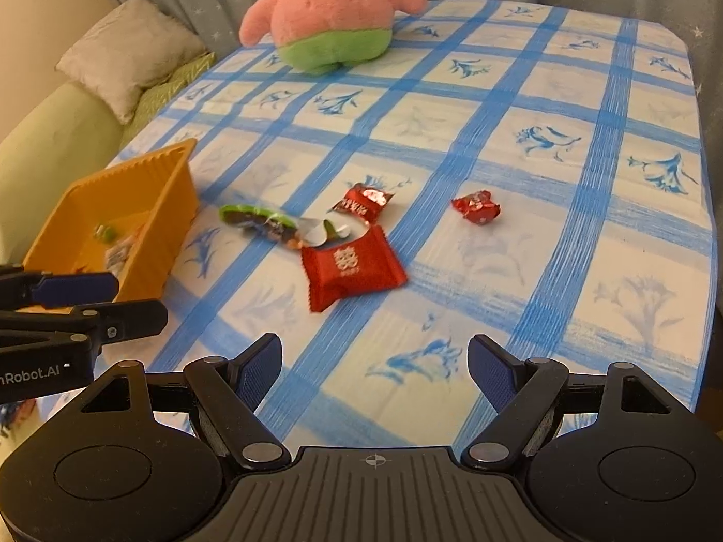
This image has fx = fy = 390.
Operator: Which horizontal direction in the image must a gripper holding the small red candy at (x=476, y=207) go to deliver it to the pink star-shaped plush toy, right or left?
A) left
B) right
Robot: A
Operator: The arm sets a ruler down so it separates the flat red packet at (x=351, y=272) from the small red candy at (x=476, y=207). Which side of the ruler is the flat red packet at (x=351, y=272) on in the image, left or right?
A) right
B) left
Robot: B
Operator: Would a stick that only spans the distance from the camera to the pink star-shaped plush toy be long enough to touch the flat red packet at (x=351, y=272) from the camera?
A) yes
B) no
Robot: A
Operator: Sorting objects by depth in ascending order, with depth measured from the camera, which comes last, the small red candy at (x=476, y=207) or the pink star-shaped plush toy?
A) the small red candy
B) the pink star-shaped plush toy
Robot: B
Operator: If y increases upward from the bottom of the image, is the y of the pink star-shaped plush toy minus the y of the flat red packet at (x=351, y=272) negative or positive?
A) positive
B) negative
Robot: A
